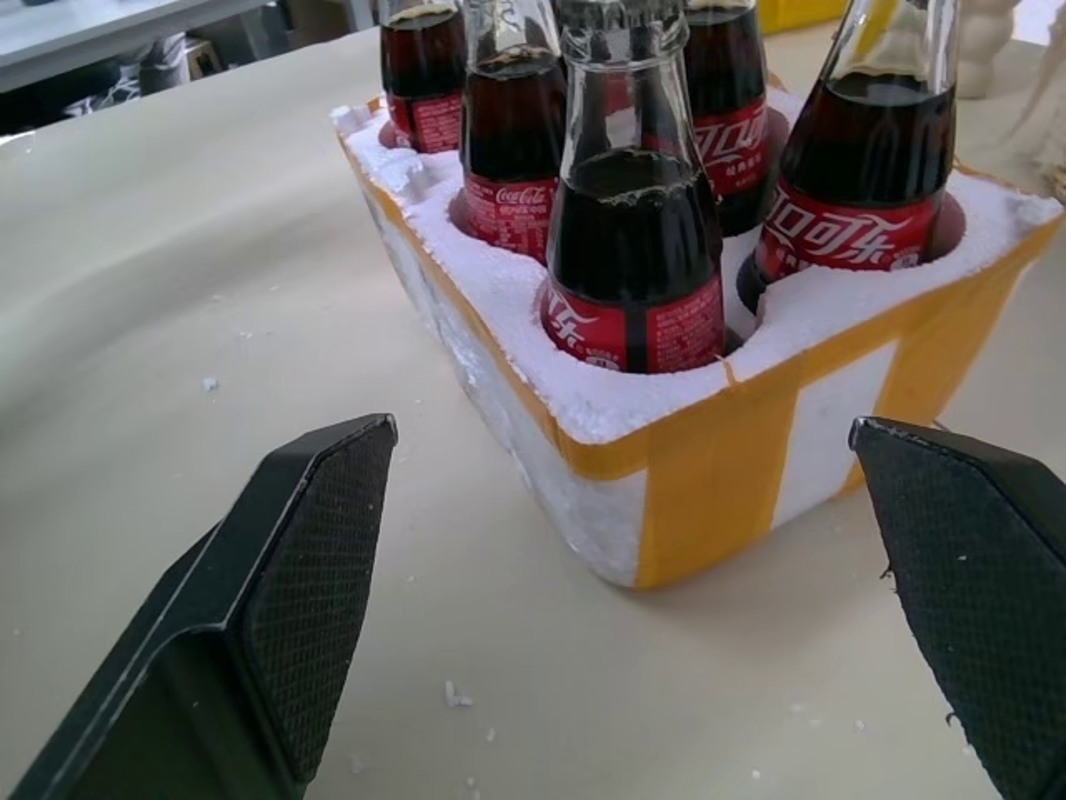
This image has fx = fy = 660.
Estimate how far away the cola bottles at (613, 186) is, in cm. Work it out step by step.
True size ~ 3.7 cm
Edges: (558, 186), (710, 186)
Size in the image = 710 - 558 = 152 px
Distance = focal length * true size / size in the image = 660 * 3.7 / 152 = 16.1 cm
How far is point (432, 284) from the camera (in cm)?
25.7
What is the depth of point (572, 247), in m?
0.166
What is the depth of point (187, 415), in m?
0.339
